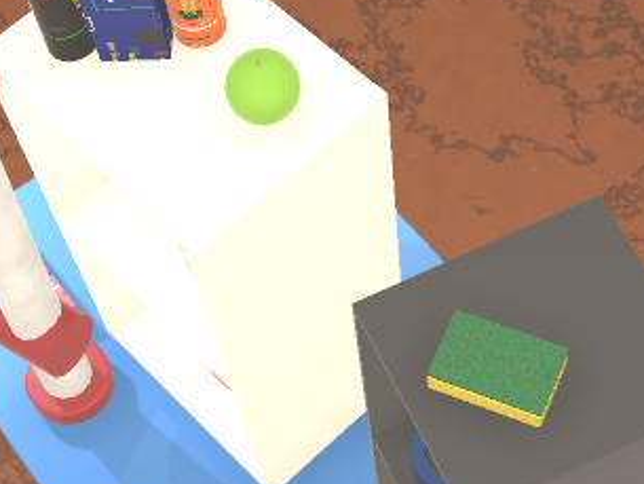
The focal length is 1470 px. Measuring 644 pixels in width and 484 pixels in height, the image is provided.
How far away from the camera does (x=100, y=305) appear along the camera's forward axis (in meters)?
1.940

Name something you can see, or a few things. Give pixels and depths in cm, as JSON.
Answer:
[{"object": "sponge", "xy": [497, 368], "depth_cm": 126.6}]

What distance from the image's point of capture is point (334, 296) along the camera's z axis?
163.7 centimetres

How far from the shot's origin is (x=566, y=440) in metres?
1.259

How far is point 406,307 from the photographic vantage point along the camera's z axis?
1337mm

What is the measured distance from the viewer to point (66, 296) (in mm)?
2022

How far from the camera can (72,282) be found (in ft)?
6.827
